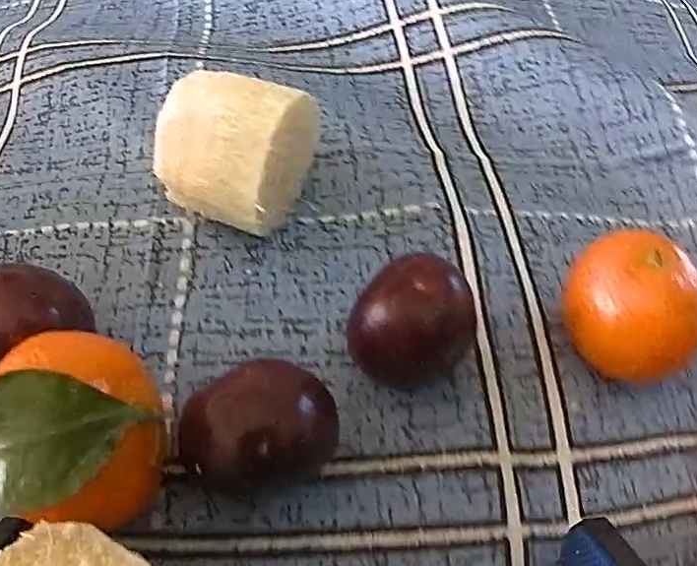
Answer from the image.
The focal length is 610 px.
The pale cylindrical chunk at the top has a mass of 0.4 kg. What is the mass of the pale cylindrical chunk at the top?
Its mass is 0.4 kg.
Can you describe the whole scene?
Several pieces of produce are spread out on a blue-grey cloth with pale lines crossing it. There are two orange citrus fruits, one with a green leaf over it, three dark purple-red fruits, and a pale cut cylindrical chunk, with another pale piece partly in view at the bottom left. Dark gripper tips show at the bottom edge.
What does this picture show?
It shows orange citrus fruits, dark plum-like fruits and pale peeled chunks on a patterned blue-grey cloth.
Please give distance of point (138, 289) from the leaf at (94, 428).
Approx. 6.3 cm.
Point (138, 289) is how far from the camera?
Approx. 14.1 cm.
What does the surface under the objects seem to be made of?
It seems to be made of woven fabric.
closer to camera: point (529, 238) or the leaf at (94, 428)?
The leaf at (94, 428).
